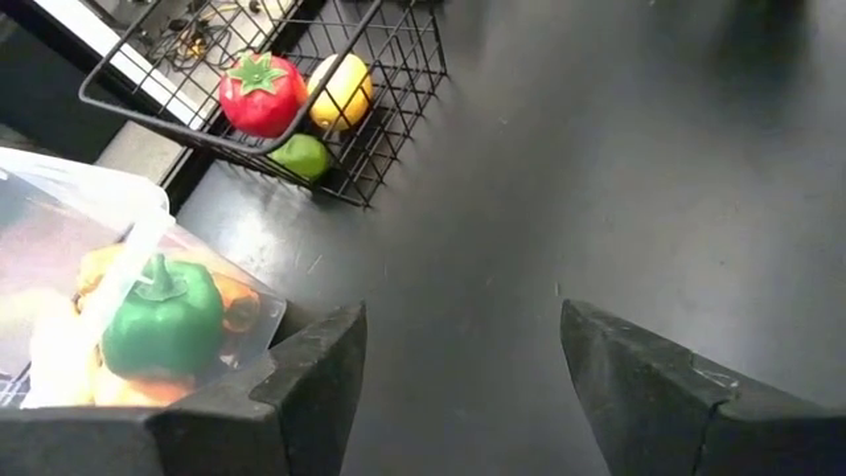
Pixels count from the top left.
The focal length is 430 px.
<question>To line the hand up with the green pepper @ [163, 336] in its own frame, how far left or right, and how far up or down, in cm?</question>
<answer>left: 17.2, down: 8.8</answer>
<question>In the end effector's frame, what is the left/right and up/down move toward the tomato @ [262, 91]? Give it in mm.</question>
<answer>left: 144, up: 52</answer>
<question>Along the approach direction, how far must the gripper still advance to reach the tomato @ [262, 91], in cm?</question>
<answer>26.7</answer>
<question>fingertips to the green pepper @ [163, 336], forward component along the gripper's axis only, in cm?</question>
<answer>12.7</answer>
